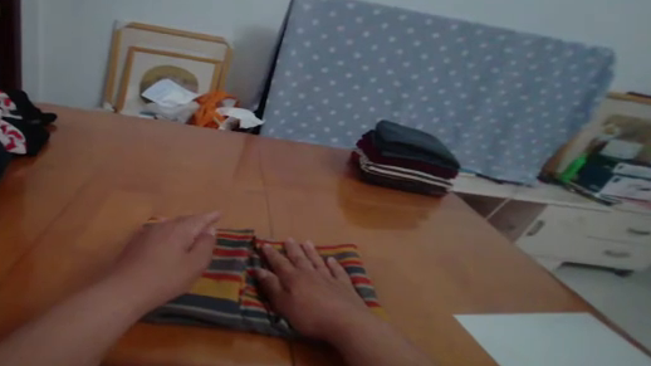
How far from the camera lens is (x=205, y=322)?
1.278 feet

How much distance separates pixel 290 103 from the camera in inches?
61.23

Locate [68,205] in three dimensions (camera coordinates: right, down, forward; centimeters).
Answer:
(-36.7, 4.5, 51.8)

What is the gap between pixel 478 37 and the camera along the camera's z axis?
1543 millimetres

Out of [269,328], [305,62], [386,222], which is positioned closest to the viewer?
[269,328]

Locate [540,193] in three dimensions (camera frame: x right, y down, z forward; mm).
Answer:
(919, 50, 2044)

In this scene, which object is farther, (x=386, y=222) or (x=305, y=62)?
(x=305, y=62)

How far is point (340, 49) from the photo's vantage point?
4.832ft

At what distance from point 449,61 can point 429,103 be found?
0.223 meters

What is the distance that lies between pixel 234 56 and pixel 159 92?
37.5 centimetres

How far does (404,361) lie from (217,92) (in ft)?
4.798

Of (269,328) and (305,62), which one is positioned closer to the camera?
(269,328)

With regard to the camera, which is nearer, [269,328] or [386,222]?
[269,328]

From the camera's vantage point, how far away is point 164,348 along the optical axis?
36.9cm

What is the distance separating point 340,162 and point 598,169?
1812 millimetres

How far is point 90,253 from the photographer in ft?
1.410

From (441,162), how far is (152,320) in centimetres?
66.2

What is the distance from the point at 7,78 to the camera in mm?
1212

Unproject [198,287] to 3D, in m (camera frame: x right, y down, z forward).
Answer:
(-0.127, 0.138, 0.394)

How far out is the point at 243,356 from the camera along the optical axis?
395mm

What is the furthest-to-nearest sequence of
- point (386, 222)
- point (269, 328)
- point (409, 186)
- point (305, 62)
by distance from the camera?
point (305, 62) → point (409, 186) → point (386, 222) → point (269, 328)

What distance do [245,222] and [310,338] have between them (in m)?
0.259

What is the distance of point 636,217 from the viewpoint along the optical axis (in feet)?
7.394
